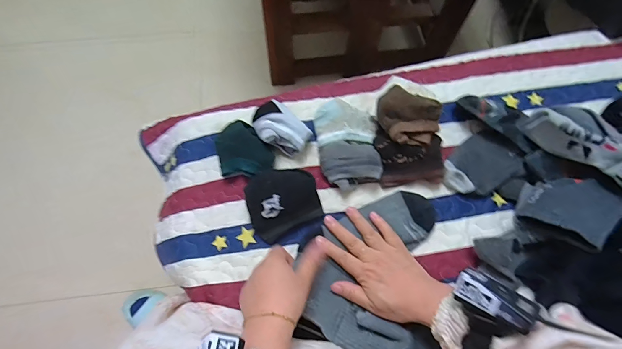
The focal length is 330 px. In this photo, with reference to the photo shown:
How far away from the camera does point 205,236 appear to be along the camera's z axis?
45.8cm

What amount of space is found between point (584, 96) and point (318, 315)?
53.9 centimetres

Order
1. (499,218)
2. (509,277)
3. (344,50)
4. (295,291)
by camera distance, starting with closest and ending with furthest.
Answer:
1. (295,291)
2. (509,277)
3. (499,218)
4. (344,50)

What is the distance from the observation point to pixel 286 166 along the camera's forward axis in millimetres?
472

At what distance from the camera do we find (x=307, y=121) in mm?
484

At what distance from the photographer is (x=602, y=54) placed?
563mm

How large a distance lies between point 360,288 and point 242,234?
17.2 centimetres

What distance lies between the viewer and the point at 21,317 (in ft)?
2.944

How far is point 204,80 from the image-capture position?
107.7 cm

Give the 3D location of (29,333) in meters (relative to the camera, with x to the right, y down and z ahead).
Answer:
(-0.782, 0.443, 0.903)

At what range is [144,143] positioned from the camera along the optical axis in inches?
21.76

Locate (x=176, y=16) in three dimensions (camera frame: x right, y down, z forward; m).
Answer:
(-0.489, -0.573, 1.194)

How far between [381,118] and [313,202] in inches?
5.76

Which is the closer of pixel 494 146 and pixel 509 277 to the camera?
pixel 509 277

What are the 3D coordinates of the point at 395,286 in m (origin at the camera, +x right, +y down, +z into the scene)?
(0.102, 0.136, 0.399)

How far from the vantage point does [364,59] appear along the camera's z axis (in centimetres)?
101.9

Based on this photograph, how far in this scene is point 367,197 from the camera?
47.1 cm

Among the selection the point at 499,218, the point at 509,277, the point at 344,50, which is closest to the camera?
the point at 509,277

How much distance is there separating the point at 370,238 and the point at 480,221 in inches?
6.21

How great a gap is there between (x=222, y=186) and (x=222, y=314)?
0.170 metres

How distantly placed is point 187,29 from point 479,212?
3.694 ft

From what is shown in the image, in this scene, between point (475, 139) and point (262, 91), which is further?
point (262, 91)

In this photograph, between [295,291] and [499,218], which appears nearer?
[295,291]
